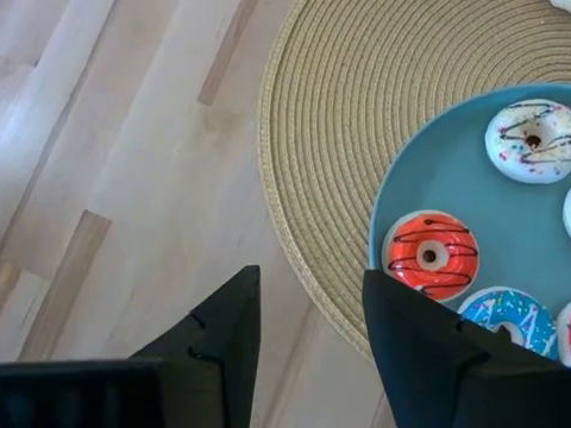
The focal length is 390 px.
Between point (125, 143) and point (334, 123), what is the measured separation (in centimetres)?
14.3

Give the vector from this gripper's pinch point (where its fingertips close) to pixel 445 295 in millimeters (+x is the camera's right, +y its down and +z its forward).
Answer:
(75, 22, 92)

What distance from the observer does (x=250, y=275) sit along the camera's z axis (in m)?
0.10

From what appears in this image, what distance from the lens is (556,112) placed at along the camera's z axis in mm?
211

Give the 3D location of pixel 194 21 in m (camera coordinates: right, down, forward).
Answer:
(-0.065, -0.138, 0.276)

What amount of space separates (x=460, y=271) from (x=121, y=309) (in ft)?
0.66

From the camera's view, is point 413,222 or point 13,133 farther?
point 13,133

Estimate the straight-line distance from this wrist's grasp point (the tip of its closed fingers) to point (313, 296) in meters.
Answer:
0.12

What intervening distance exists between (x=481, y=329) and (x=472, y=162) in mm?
182

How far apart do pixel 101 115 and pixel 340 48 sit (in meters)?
0.17

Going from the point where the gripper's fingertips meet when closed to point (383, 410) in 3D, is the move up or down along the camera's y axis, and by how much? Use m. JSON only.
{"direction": "down", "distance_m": 0.090}

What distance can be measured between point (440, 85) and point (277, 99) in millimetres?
104

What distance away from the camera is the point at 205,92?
0.26m

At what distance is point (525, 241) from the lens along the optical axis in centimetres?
21.6

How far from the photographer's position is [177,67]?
0.27 metres

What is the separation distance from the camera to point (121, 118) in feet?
0.88

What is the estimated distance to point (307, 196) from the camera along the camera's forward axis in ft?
0.79

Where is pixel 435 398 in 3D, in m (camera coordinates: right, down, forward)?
(0.027, 0.033, 0.068)

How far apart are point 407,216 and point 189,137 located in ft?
0.49

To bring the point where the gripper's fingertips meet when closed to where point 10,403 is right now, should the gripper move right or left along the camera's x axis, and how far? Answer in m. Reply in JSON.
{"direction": "left", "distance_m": 0.035}

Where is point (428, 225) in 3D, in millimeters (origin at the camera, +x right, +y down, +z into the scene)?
(76, 6, 206)

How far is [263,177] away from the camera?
0.24 metres

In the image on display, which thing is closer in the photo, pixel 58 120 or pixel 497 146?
pixel 497 146

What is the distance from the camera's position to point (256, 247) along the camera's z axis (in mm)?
239
